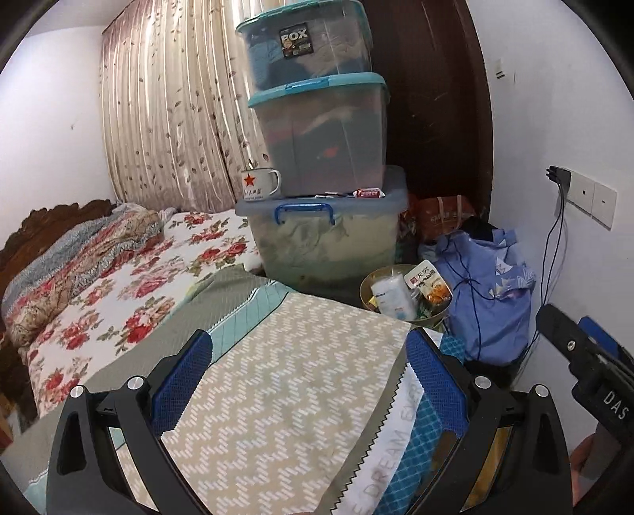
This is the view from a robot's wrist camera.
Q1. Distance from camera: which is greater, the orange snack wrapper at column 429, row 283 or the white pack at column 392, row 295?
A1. the orange snack wrapper

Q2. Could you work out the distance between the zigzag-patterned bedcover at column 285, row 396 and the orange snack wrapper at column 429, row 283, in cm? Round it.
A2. approx. 39 cm

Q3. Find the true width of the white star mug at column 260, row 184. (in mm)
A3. approx. 109 mm

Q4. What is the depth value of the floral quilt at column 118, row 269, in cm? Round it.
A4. approx. 107 cm

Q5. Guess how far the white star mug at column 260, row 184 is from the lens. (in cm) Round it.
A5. approx. 62 cm

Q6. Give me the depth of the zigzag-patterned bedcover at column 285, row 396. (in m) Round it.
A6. approx. 0.32 m

